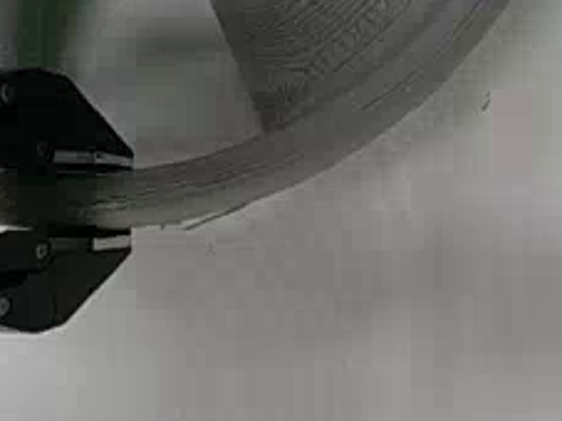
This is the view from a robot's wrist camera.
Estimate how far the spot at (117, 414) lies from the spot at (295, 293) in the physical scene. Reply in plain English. From the spot at (295, 293) to the spot at (117, 414) it is 7.4cm.
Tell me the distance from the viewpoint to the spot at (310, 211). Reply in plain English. Measured from the camera, the spot at (310, 211) is 18.7cm away.
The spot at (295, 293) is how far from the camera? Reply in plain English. The z-distance from the camera to the spot at (295, 293) is 18.8cm.
